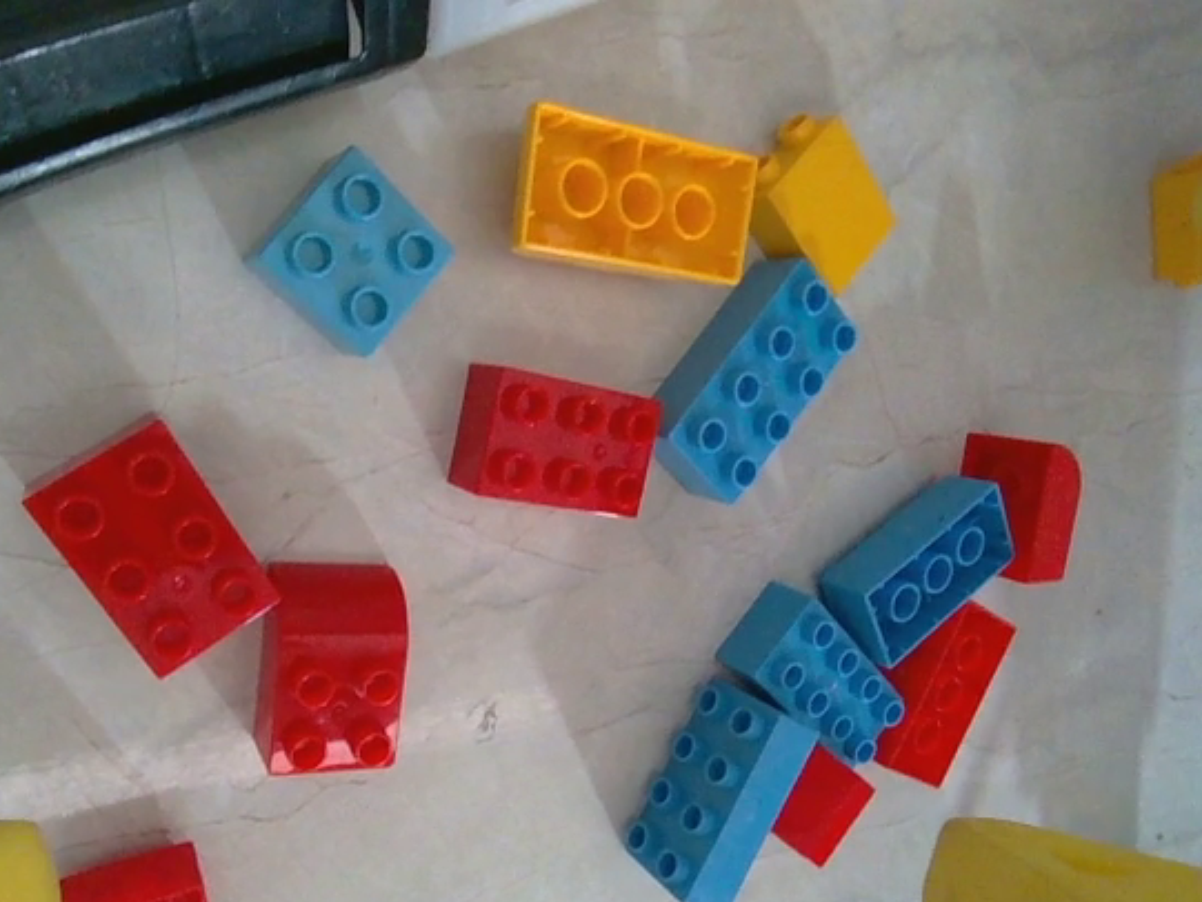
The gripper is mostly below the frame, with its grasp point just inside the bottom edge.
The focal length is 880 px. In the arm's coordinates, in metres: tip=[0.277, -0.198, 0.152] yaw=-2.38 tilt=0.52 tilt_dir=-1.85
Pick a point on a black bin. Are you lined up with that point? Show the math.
Black bin: pixel (54, 92)
Spot straight below the gripper: (258, 606)
Gap right in the image ~ -0.032 m
Gap up in the image ~ 0.097 m
Image right, in the arm's axes = (cos(yaw), sin(yaw)) = (cos(-2.38), sin(-2.38)) = (-0.724, -0.690)
Image up, in the arm's axes = (-sin(yaw), cos(yaw)) = (0.690, -0.724)
Move = gap right * image right + gap up * image up = -0.032 * (-0.724, -0.690) + 0.097 * (0.690, -0.724) = (0.090, -0.048) m
Goal = tip + move = (0.277, -0.198) + (0.090, -0.048) = (0.367, -0.246) m
Length of the move = sqrt(0.090**2 + (-0.048)**2) = 0.102 m
Lined up (within 0.02 m)? 0.102 >= 0.02, so no
